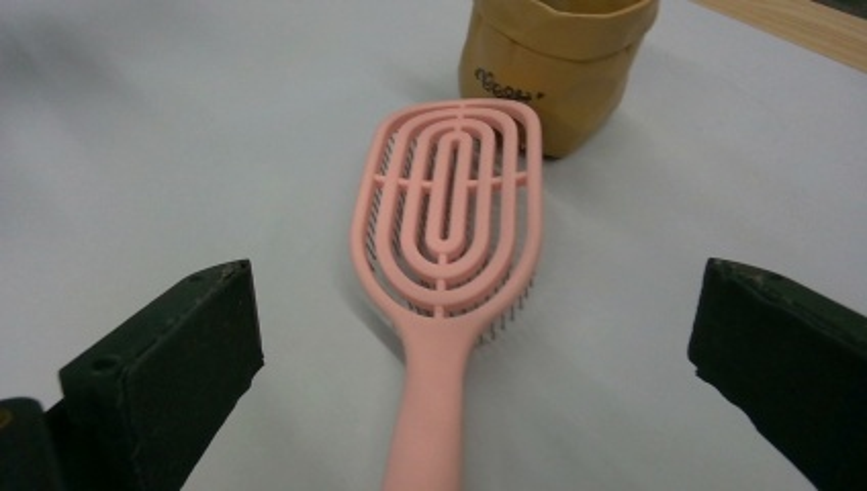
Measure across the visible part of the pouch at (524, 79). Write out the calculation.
Real size ≈ 7.9 cm
Opposite edges: (459, 79), (626, 79)
Size in the image = 626 − 459 = 167 px
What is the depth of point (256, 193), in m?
0.222
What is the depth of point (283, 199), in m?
0.219
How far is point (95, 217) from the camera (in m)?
0.217
